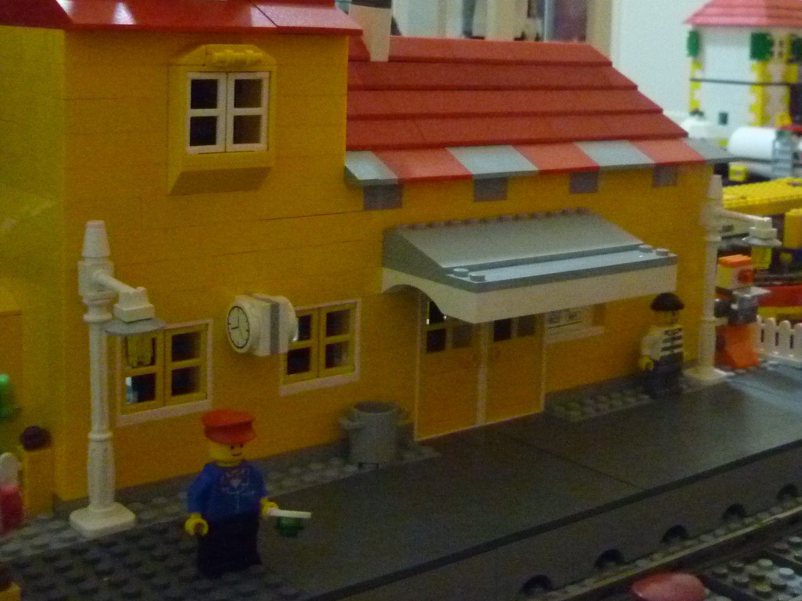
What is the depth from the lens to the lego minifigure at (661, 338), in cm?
47.6
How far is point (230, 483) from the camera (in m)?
0.312
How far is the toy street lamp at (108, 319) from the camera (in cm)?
32.5
